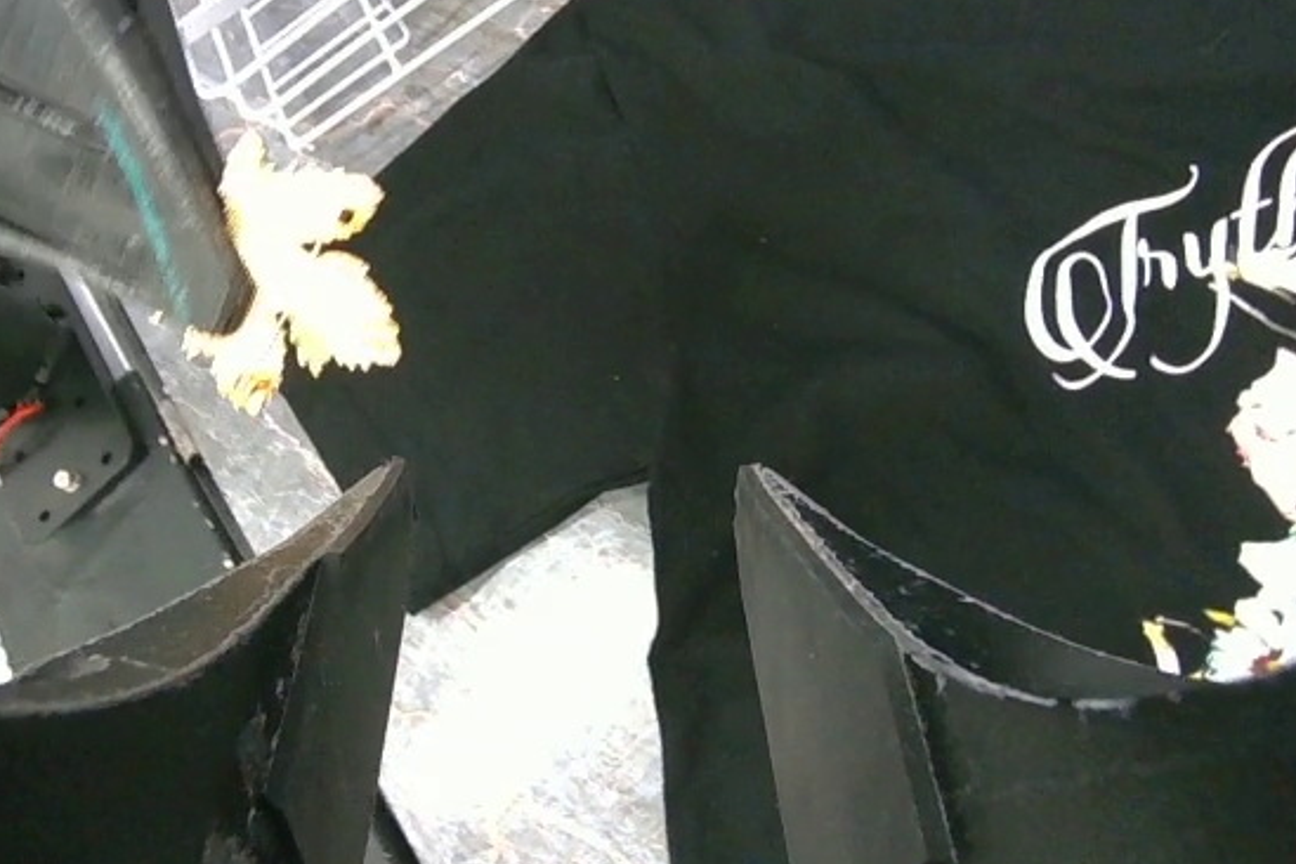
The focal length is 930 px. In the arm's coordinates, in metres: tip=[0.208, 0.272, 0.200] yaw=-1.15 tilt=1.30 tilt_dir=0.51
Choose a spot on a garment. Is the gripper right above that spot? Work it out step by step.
Garment: pixel (876, 201)
Spot straight below the gripper: (753, 634)
Gap right in the image: about 0.060 m
Gap up in the image: about 0.152 m
Image right, in the arm's axes = (cos(yaw), sin(yaw)) = (cos(-1.15), sin(-1.15)) = (0.408, -0.913)
Image up, in the arm's axes = (-sin(yaw), cos(yaw)) = (0.913, 0.408)
Move = gap right * image right + gap up * image up = 0.060 * (0.408, -0.913) + 0.152 * (0.913, 0.408) = (0.163, 0.007) m
Goal = tip + move = (0.208, 0.272) + (0.163, 0.007) = (0.371, 0.279) m
Distance to move = sqrt(0.163^2 + 0.007^2) = 0.163 m
Lined up (within 0.02 m)? 0.163 >= 0.02, so no
